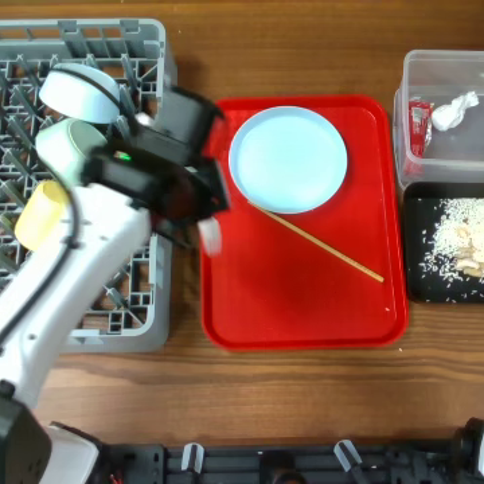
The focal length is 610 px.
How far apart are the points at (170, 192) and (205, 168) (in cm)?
17.6
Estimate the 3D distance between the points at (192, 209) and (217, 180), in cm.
5.3
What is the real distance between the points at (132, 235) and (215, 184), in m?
0.206
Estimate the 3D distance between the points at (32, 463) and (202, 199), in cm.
32.8
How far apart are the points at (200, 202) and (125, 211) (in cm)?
19.0
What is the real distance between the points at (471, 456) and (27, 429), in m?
0.511
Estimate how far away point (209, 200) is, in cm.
69.0
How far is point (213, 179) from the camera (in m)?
0.690
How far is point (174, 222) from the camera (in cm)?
69.6
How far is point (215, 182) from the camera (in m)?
0.689
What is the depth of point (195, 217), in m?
0.692
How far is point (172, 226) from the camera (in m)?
0.696
